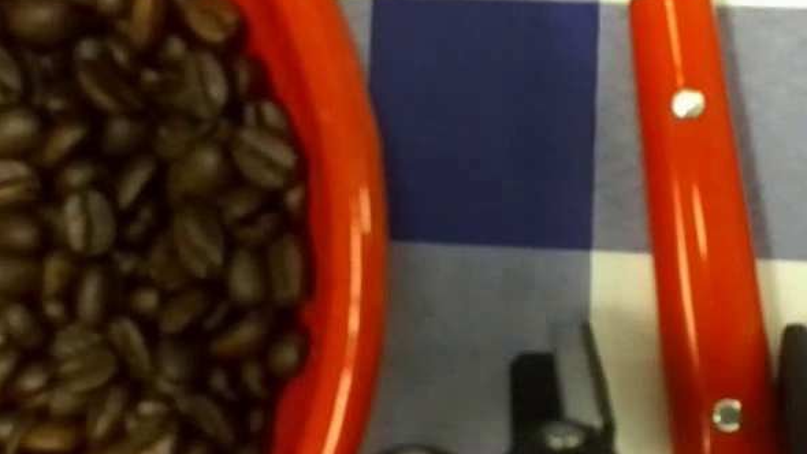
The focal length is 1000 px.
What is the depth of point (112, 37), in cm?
15.9
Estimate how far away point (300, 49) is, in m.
0.125
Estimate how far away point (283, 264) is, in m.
0.153
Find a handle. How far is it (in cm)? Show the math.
Pixel: (699, 222)
Endpoints: (653, 255), (751, 244)
Apparent span = sqrt((751 - 653)^2 + (255 - 244)^2) = 99 px
True span ≈ 1.6 cm
Distance = focal length * true span / apparent span = 1000 * 1.6 / 99 = 16.2 cm
